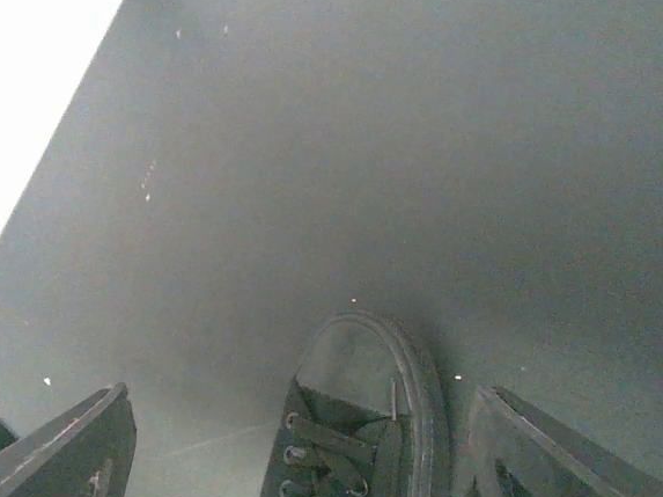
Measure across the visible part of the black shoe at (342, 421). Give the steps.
Physical size ≈ 8.3 cm
Edge pixels: (281, 421), (444, 421)
Size in the image = 444 - 281 = 163 px
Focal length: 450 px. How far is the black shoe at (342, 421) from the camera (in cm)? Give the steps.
Depth = focal length × physical size / size in the image = 450 × 8.3 / 163 = 22.9 cm
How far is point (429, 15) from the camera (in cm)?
34.2
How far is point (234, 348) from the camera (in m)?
0.328
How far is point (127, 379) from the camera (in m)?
0.375
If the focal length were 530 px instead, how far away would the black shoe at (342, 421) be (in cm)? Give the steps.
Depth = focal length × physical size / size in the image = 530 × 8.3 / 163 = 27.0 cm
